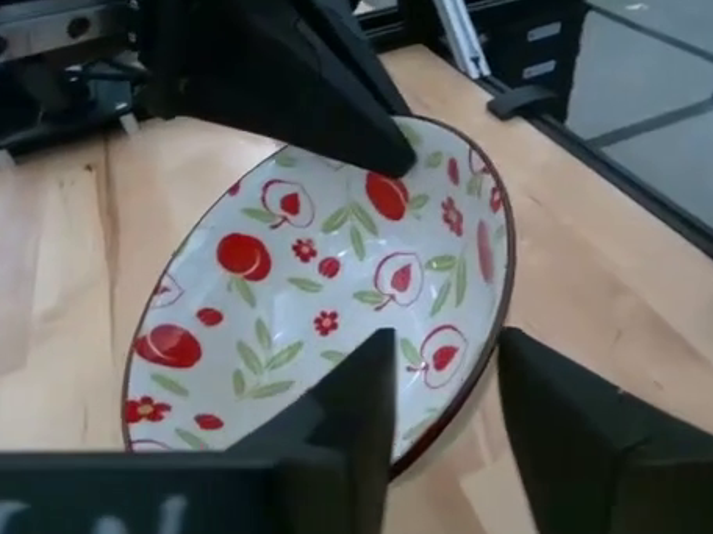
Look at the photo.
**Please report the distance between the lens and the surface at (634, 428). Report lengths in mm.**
59 millimetres

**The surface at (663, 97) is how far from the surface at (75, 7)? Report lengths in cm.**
239.6 centimetres

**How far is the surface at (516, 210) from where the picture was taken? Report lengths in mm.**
335 millimetres

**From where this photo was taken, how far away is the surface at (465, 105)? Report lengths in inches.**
17.5 inches

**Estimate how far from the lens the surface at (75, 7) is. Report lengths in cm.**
13.1 centimetres

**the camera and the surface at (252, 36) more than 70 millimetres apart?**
yes

